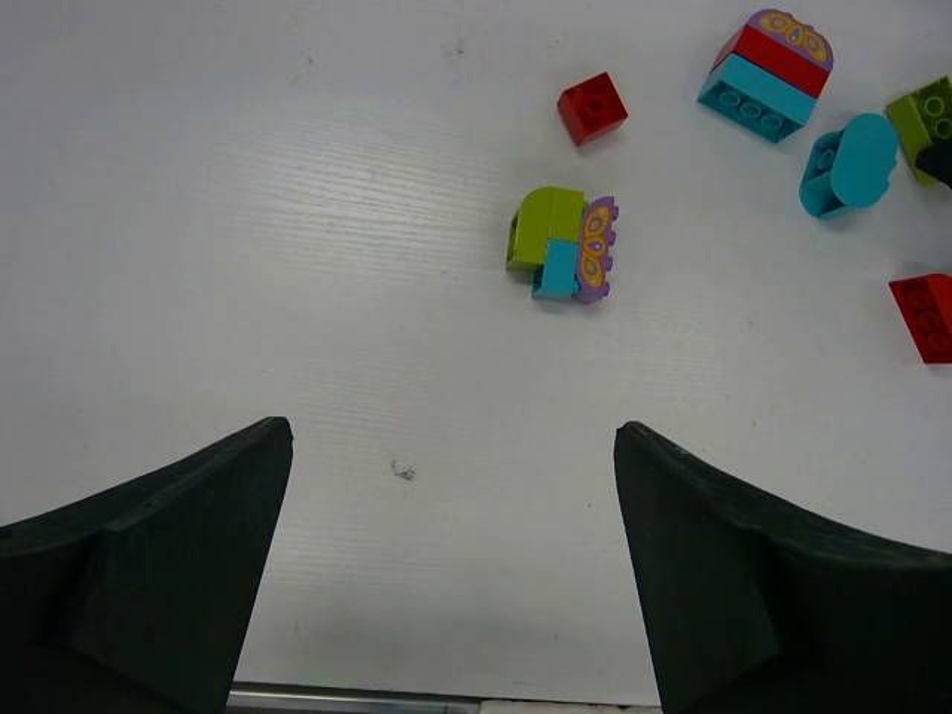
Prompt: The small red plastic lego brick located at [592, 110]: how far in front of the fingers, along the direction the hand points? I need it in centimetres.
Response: 27.5

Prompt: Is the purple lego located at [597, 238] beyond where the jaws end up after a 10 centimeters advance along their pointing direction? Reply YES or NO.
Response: YES

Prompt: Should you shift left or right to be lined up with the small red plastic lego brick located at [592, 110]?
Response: right

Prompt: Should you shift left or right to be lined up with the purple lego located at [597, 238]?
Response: right

